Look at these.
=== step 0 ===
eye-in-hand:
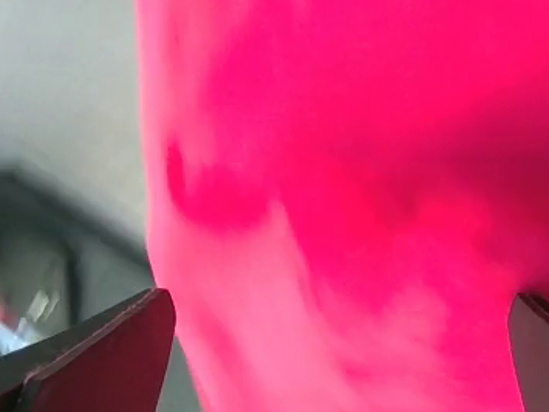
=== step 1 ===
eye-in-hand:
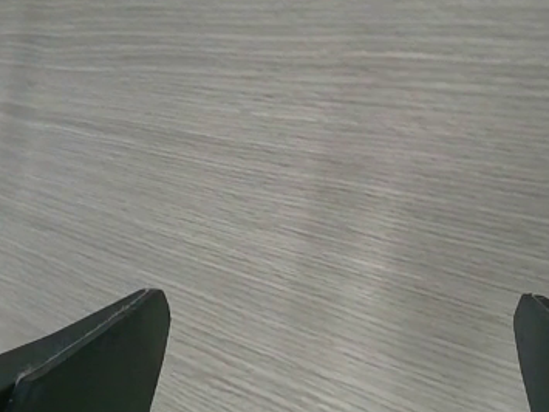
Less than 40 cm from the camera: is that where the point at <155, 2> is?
yes
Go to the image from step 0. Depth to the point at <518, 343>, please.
approx. 13.8 cm
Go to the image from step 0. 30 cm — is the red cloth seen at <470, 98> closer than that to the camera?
yes
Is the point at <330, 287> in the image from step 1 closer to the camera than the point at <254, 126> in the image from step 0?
no
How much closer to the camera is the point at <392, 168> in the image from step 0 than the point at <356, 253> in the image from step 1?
8.6 cm
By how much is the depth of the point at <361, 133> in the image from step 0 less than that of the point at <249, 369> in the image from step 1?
11.3 cm
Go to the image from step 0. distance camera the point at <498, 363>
approx. 15.0 cm
